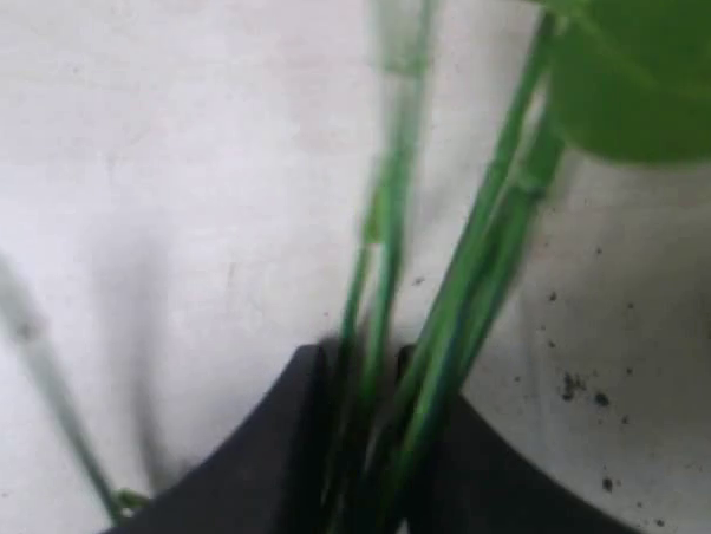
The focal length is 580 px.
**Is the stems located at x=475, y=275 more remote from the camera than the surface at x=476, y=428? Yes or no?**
yes

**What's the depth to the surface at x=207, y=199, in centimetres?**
11.6 centimetres

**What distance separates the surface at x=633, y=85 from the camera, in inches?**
4.6 inches

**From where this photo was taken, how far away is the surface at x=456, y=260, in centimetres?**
12.3 centimetres

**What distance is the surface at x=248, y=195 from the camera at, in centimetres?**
11.7 centimetres

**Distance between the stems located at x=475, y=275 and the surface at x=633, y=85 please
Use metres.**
0.049 metres

